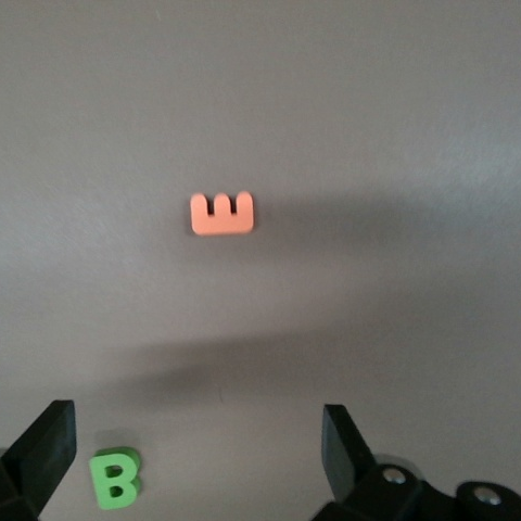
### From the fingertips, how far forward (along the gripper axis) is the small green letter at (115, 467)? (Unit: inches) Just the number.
2.6

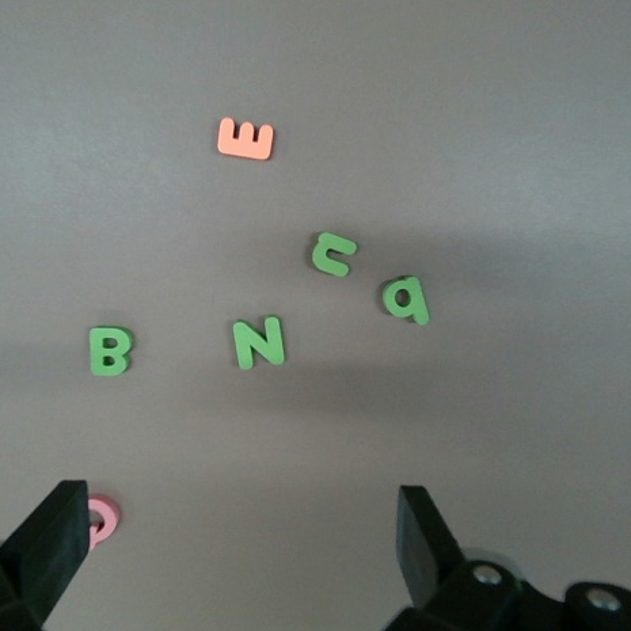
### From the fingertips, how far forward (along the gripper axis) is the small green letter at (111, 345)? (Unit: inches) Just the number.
7.0

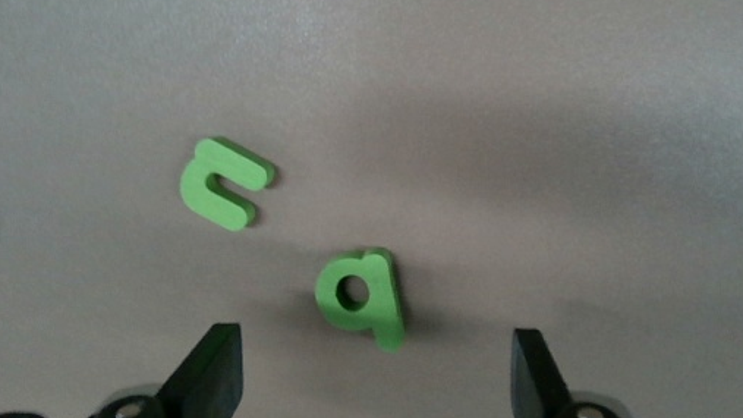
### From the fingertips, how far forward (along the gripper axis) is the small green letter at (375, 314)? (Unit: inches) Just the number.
0.6

